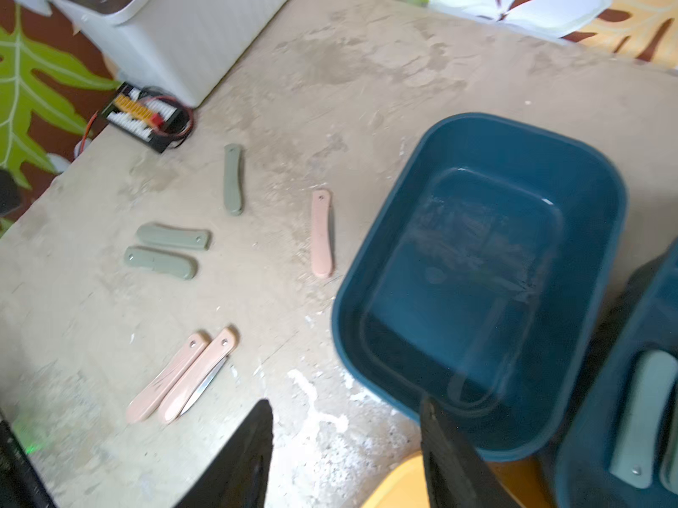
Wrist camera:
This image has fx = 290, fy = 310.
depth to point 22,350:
34.5 cm
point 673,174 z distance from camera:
27.6 cm
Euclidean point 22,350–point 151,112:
31.9 cm
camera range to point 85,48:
43.6 cm
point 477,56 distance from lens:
36.8 cm
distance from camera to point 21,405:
32.1 cm
